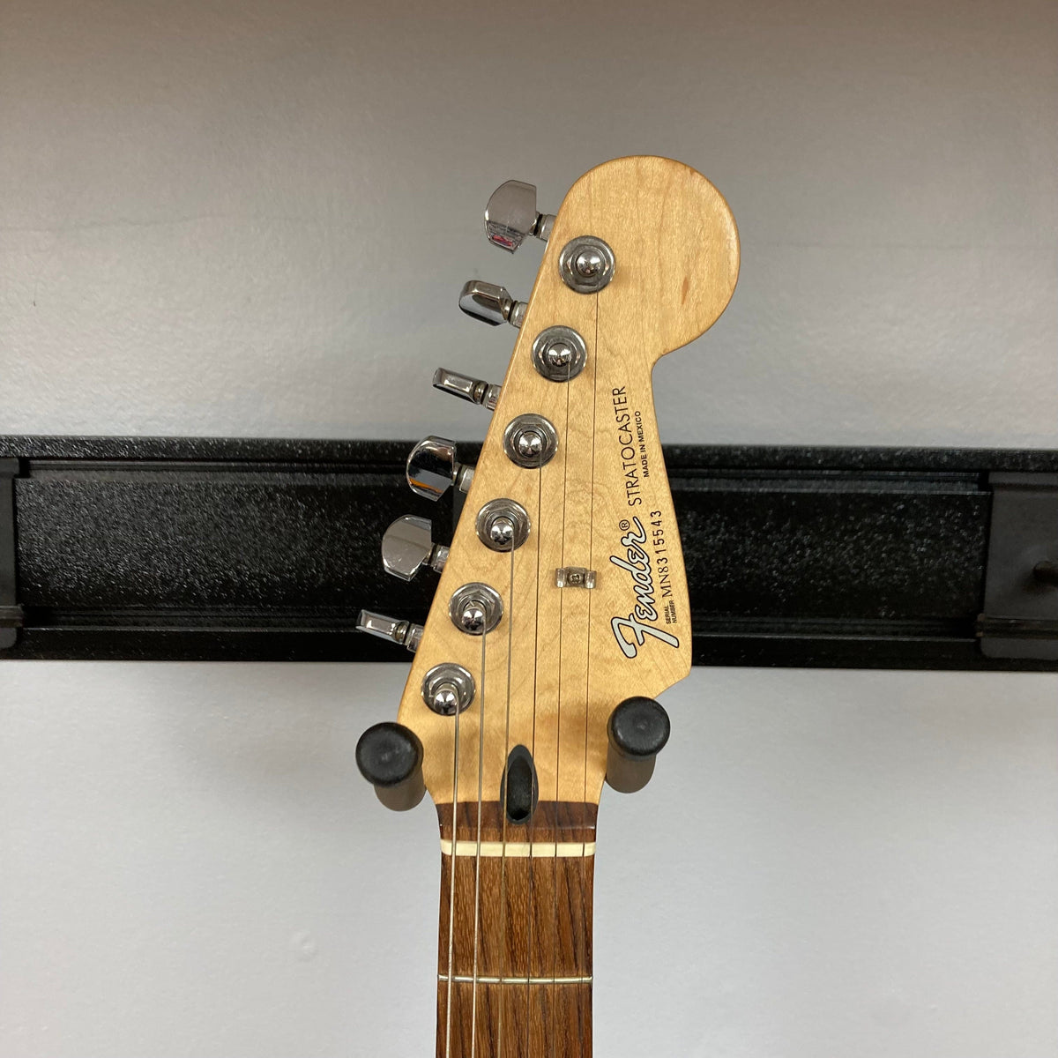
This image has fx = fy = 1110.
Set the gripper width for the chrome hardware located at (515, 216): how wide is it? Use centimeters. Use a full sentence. The estimated width of the chrome hardware located at (515, 216) is 1.8 cm.
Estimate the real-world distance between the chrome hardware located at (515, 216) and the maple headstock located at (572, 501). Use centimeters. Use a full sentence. The direct distance between the chrome hardware located at (515, 216) and the maple headstock located at (572, 501) works out to 7.9 cm.
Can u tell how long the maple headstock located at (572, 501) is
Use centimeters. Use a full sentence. At its longest, the maple headstock located at (572, 501) measures roughly 18.5 cm.
